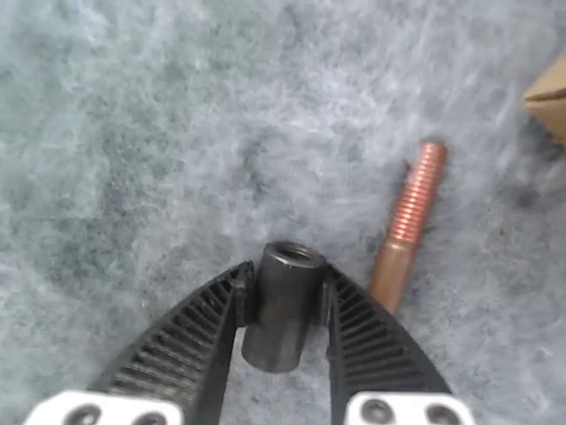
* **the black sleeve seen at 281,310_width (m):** 0.018
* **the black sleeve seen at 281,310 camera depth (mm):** 113
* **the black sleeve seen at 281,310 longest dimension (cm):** 3.8
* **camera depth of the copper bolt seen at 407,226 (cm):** 11.1
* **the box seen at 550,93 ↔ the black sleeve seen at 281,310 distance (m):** 0.087
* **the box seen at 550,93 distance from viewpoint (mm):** 95
